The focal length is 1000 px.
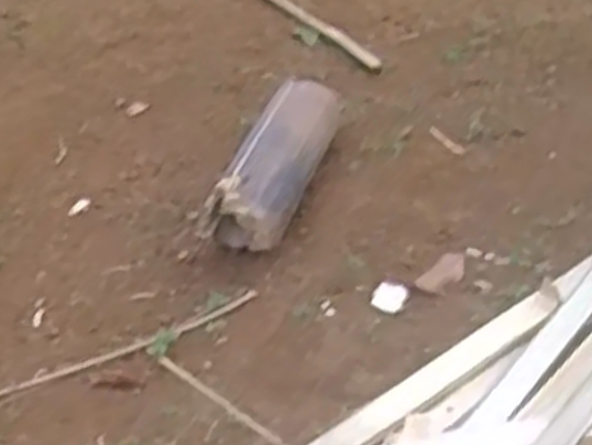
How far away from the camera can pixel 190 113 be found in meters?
1.638

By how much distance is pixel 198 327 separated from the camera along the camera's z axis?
4.014 ft

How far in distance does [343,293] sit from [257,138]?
0.253 m

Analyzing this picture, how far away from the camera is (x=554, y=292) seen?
117.8cm

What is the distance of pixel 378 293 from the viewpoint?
4.121 feet

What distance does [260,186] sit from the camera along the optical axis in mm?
1300

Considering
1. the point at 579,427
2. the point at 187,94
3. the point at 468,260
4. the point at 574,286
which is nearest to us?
the point at 579,427

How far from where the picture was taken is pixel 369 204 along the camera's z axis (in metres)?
1.405

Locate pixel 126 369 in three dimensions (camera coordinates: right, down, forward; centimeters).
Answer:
(-19.7, 17.1, 117.0)

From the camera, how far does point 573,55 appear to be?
1.757 m

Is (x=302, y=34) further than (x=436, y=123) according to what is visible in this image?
Yes

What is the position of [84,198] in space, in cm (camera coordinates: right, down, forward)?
(-30.7, -3.5, 144.8)

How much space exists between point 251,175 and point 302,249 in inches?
4.73

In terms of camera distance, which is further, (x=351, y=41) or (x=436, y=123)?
(x=351, y=41)

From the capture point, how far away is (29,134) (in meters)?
1.608

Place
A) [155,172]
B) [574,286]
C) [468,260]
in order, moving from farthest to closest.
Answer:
[155,172] → [468,260] → [574,286]

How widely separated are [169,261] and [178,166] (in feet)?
0.734

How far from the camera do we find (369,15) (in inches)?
75.14

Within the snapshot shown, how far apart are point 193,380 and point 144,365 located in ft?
0.207

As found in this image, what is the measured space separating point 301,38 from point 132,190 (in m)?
0.545

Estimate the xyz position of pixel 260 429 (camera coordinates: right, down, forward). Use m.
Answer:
(-0.038, 0.220, 1.082)

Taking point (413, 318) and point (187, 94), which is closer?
point (413, 318)

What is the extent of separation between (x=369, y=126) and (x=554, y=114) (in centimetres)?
29.3
